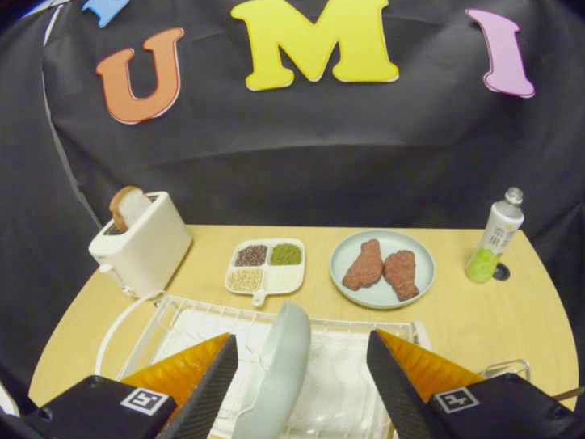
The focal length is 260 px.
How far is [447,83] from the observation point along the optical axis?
1.455ft

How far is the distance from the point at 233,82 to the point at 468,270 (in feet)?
2.30

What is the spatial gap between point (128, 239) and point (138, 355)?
0.799 feet

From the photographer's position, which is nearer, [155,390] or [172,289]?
[155,390]

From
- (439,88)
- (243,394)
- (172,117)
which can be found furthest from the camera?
(172,117)

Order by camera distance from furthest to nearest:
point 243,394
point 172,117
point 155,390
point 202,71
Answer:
point 172,117
point 202,71
point 243,394
point 155,390

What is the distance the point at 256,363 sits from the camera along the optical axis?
0.33 m

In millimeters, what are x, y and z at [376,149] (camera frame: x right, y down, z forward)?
(205, -201, 597)

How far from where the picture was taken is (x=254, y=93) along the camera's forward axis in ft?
1.82

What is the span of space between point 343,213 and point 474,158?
1.377ft

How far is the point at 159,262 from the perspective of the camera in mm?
507

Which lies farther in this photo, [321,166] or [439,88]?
[321,166]

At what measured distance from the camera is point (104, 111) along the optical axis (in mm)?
577

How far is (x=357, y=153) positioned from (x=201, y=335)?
573mm

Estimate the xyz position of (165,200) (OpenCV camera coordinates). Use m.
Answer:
(-0.286, -0.051, 0.537)

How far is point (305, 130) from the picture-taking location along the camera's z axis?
23.71 inches

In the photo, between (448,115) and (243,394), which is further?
(448,115)

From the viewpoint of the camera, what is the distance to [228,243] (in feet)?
2.06

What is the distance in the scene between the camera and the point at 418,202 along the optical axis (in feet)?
2.18

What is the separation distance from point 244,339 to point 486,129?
0.76 m

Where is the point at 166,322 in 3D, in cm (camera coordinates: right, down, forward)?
(-24.5, 22.1, 42.2)

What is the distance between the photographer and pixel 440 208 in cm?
66.0

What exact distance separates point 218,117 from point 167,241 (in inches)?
14.58
